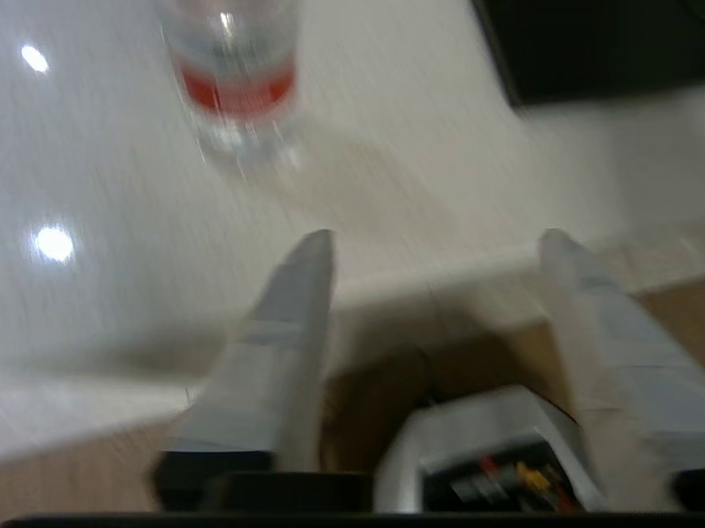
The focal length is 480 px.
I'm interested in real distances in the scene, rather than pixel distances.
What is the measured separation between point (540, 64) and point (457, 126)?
0.095 metres

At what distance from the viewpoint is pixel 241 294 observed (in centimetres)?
30.7

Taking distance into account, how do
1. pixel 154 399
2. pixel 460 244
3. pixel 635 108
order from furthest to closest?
pixel 635 108, pixel 460 244, pixel 154 399

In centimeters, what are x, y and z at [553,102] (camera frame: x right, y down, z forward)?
(16.6, -13.3, 38.2)

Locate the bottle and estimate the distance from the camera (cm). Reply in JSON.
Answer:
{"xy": [237, 80], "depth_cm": 24.4}

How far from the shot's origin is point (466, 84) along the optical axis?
378mm

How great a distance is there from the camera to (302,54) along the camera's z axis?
366 mm

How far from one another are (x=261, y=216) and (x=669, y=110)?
36.3 centimetres

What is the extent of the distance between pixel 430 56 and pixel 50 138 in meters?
0.275

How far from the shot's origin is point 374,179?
343mm

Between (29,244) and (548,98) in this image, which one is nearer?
(29,244)

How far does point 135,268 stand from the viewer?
11.94 inches

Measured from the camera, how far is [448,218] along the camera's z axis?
34.1 cm

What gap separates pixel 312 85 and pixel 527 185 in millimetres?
179

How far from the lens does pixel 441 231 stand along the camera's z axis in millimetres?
338

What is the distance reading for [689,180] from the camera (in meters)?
0.381

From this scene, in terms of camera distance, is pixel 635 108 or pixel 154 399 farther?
pixel 635 108

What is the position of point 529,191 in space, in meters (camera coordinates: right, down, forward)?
(0.137, -0.056, 0.358)
